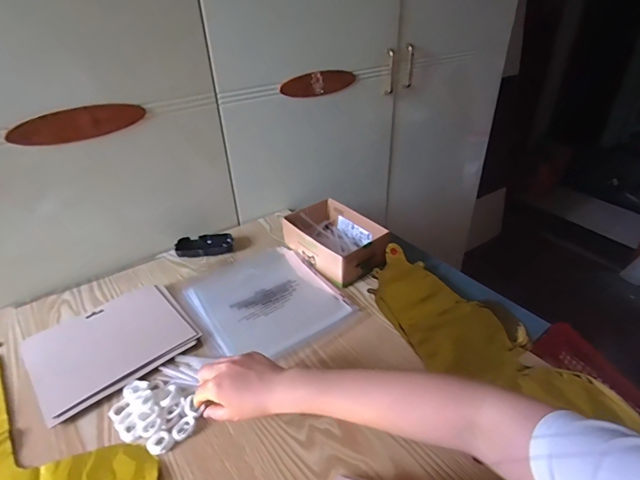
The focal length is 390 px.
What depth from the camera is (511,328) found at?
63.5 cm

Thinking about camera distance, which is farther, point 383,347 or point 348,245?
point 348,245

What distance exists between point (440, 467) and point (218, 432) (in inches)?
10.62

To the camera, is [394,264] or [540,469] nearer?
[540,469]

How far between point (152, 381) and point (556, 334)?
963 mm

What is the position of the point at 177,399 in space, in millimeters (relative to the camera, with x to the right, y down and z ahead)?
(-184, 208, 514)

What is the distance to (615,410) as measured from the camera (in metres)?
0.503

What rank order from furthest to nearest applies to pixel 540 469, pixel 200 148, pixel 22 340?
pixel 200 148
pixel 22 340
pixel 540 469

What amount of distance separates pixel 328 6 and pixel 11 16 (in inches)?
25.80

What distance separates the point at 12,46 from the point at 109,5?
6.26 inches

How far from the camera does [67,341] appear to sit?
601 mm

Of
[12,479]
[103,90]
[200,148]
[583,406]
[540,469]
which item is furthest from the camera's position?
[200,148]

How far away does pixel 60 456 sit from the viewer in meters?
0.473

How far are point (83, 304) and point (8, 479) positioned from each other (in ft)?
0.965

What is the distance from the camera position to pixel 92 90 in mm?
703

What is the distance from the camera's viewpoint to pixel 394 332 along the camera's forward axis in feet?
2.027

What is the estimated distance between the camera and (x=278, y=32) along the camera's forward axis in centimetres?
109.8

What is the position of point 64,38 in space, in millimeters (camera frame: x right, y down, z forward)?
(-418, -330, 656)

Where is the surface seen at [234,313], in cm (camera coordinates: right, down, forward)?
(-14.1, 12.3, 65.2)

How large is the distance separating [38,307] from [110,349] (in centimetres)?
19.6

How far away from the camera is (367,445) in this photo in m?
0.464

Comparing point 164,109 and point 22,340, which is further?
point 164,109

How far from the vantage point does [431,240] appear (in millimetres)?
2072
